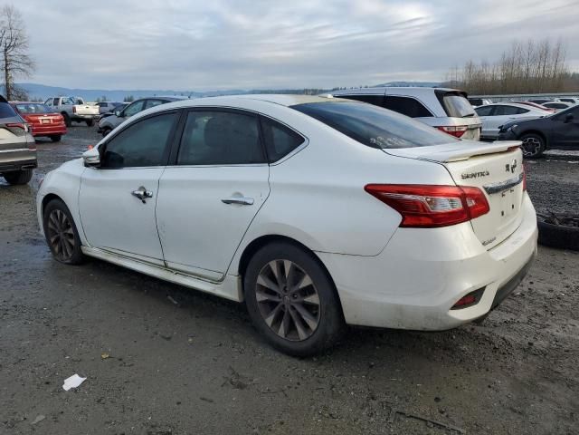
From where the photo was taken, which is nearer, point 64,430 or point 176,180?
point 64,430

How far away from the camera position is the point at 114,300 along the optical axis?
4.16m

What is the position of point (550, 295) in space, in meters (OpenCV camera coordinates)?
(2.17, 0.65, 4.12)

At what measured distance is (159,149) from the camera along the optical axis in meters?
3.94

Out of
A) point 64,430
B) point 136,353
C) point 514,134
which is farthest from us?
point 514,134

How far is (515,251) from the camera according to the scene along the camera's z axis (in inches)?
116

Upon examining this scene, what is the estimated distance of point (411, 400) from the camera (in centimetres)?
274

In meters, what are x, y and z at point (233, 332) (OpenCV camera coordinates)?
(-0.40, 0.83, 3.58)

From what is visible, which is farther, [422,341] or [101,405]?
[422,341]

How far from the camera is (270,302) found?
3.24m

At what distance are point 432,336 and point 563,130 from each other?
39.8 feet

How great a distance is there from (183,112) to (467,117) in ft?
22.1

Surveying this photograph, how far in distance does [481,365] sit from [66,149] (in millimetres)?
17650

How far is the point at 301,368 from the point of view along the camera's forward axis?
3078 mm

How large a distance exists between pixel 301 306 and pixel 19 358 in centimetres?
188

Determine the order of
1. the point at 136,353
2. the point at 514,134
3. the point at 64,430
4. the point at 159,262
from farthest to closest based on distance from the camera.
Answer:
the point at 514,134 > the point at 159,262 > the point at 136,353 > the point at 64,430

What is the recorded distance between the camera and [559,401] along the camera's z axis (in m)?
2.70

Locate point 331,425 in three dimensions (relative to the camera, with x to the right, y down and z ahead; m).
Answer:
(0.22, 1.06, 2.54)

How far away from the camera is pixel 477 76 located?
61125 millimetres

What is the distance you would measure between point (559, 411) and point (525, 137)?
12851 mm

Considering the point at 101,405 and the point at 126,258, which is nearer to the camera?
the point at 101,405

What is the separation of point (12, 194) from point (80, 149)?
8.48 meters

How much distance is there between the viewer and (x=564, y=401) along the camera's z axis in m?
2.69
